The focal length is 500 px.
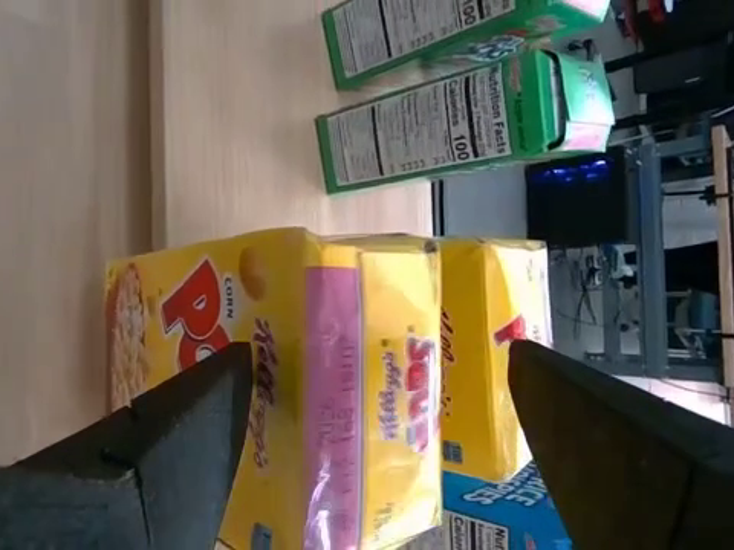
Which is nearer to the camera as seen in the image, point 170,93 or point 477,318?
point 477,318

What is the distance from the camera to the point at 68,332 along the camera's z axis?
0.203 meters

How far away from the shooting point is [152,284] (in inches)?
5.73

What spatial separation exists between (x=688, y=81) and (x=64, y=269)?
3664 mm

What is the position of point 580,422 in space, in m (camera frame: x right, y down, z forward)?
(0.034, 0.024, 0.082)

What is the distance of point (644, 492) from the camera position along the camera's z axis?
6.8 cm

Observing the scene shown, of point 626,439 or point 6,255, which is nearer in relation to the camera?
point 626,439

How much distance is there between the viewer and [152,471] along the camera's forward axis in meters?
0.060

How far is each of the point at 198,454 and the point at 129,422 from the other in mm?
13

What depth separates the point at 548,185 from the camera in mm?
2739

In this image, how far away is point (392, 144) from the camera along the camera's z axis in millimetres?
232

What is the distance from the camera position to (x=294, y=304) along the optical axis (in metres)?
0.101

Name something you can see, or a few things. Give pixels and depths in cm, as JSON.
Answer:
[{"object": "yellow cereal box", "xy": [277, 344], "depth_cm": 10.4}]

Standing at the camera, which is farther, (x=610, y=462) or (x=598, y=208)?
(x=598, y=208)

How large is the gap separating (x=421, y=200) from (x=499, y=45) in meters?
0.120

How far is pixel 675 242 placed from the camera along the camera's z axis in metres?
3.004

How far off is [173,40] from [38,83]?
0.060 m

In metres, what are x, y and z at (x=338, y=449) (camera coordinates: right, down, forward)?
(-0.006, 0.036, 0.101)
